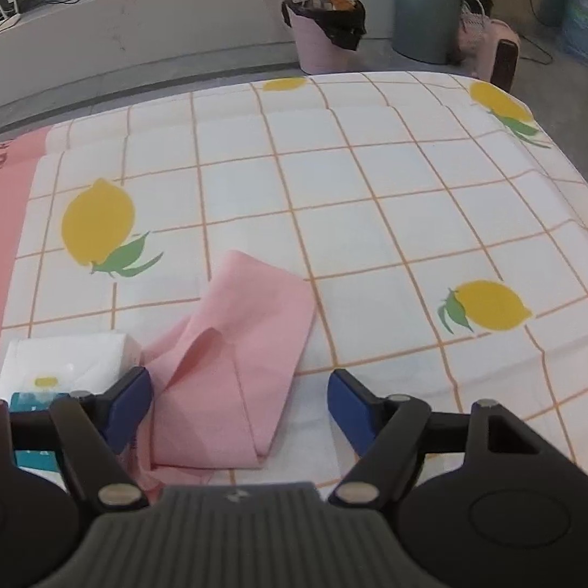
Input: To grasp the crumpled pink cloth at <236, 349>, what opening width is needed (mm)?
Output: 61
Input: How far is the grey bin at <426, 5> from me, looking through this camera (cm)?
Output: 97.7
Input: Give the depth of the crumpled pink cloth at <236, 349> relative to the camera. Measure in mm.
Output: 159
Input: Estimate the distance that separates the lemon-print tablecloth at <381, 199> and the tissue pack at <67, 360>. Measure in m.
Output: 0.174
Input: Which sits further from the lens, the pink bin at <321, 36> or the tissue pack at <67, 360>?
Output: pink bin
